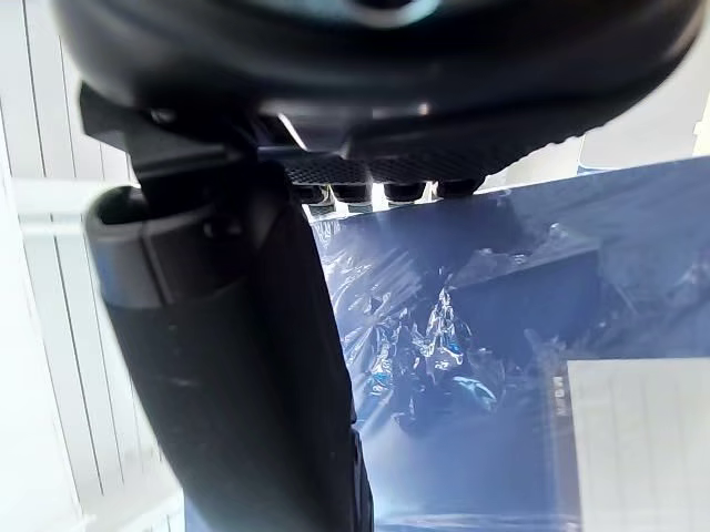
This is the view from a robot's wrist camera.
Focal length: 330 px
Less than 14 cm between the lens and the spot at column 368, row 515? Yep
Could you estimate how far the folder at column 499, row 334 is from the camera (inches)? 4.6 in
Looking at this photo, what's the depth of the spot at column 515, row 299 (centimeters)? 11.5 cm
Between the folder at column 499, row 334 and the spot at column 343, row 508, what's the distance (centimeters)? 7.4 cm
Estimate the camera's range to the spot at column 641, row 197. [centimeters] 9.9 cm
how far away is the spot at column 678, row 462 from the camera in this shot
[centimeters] 11.6 cm
